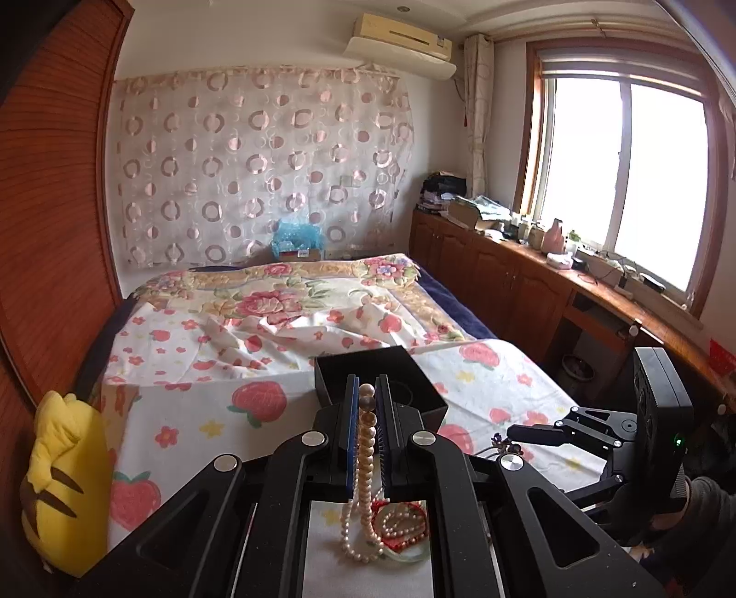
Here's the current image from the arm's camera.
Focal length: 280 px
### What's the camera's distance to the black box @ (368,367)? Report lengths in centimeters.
39.2 centimeters from the camera.

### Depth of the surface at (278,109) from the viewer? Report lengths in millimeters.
It's about 1517 millimeters away.

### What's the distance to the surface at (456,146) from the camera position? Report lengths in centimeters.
The surface at (456,146) sits about 212.9 centimeters away.

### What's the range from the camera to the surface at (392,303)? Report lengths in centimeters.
122.9 centimeters or so.

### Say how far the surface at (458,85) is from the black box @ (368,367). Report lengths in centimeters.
Estimated: 262.3 centimeters.

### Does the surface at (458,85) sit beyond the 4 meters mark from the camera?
no

